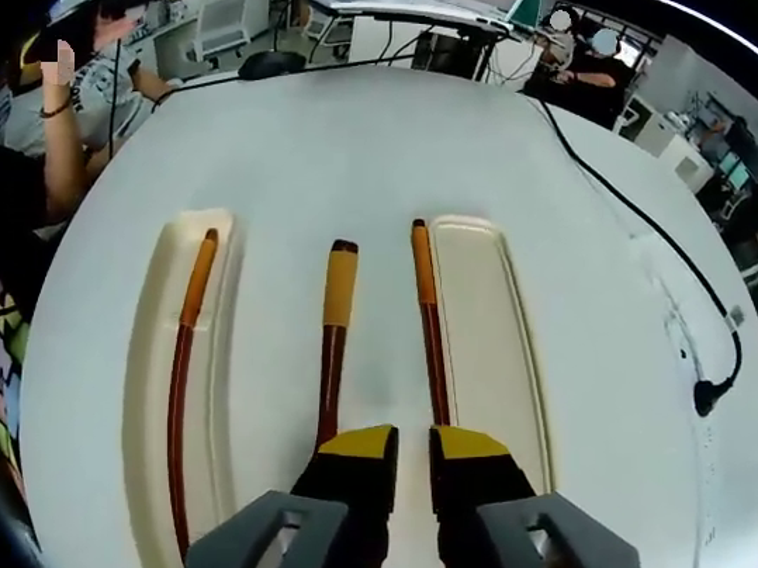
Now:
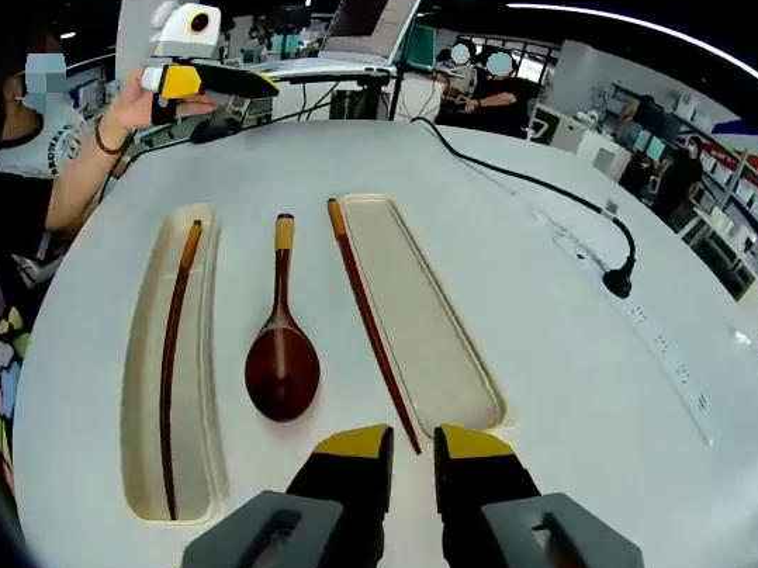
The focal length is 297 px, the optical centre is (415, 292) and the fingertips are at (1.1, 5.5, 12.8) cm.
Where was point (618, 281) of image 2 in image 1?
[706, 398]
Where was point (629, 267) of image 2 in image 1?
[723, 389]
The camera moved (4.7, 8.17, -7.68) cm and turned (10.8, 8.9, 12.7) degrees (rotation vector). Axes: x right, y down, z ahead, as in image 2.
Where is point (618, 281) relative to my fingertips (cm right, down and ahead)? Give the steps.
Same point in image 1: (706, 398)
Lens distortion: too large to triangulate
Estimated depth ≈ 26.0 cm
Right of the camera ≈ 21.3 cm
Down from the camera ≈ -1.1 cm
Offset = (right, down, depth) - fingertips = (21.3, -1.1, 26.0) - (1.1, 5.5, 12.8) = (20.2, -6.6, 13.2) cm
Between the fingers? no
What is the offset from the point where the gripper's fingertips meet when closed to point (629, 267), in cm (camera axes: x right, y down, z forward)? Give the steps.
Same point in image 1: (723, 389)
Lens distortion: too large to triangulate
Estimated depth ≈ 25.0 cm
Right of the camera ≈ 22.3 cm
Down from the camera ≈ -2.6 cm
Offset = (right, down, depth) - fingertips = (22.3, -2.6, 25.0) - (1.1, 5.5, 12.8) = (21.2, -8.1, 12.2) cm
Between the fingers? no
